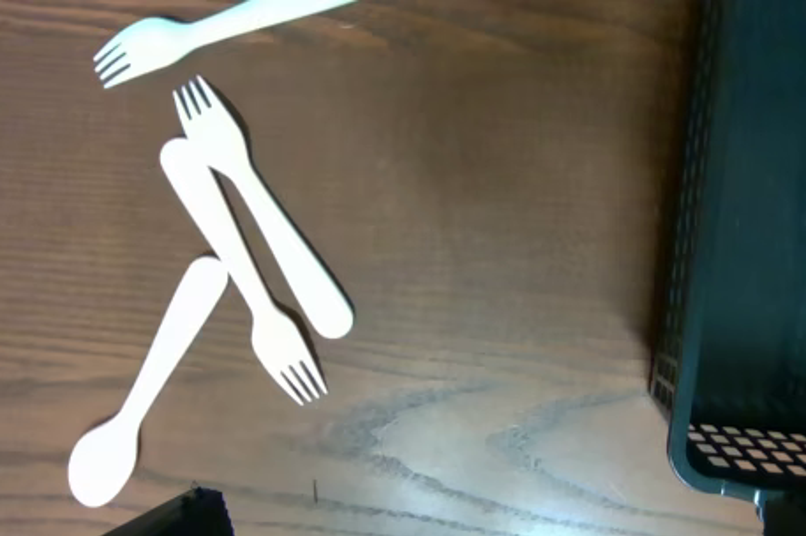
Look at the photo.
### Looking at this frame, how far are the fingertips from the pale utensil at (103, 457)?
Roughly 32.0 cm.

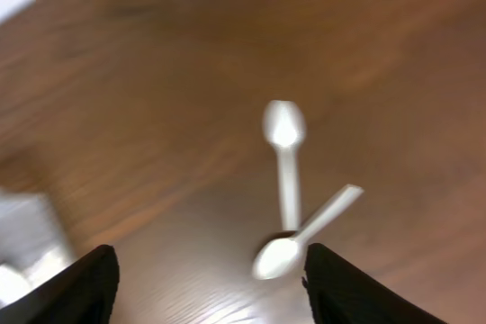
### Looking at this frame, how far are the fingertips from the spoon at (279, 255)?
Roughly 30.7 cm.

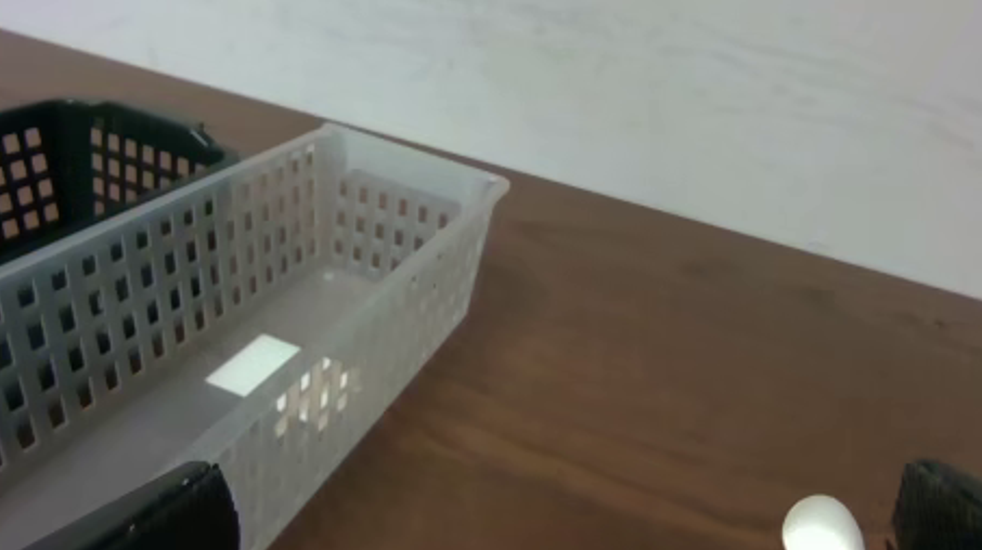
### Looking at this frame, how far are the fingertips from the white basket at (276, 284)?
Roughly 35.3 cm.

